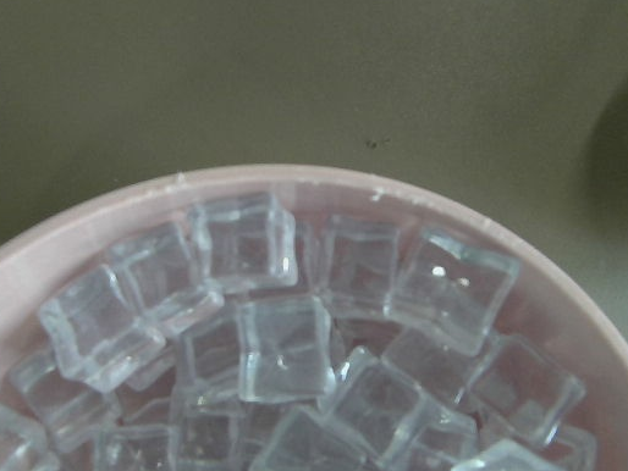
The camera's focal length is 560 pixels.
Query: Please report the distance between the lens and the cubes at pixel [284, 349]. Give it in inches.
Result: Relative to the camera, the cubes at pixel [284, 349] sits at a depth of 5.7 inches.
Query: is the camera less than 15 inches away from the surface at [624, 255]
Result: Yes.
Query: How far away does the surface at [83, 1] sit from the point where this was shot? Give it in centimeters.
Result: The estimated depth of the surface at [83, 1] from the camera is 20.9 centimeters.
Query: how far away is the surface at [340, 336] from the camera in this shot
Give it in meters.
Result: The distance from the camera to the surface at [340, 336] is 0.151 meters.
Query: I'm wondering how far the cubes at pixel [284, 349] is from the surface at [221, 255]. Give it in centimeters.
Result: The vector from the surface at [221, 255] to the cubes at pixel [284, 349] has a length of 3.0 centimeters.
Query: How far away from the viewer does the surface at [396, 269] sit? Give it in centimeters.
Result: Relative to the camera, the surface at [396, 269] sits at a depth of 14.1 centimeters.
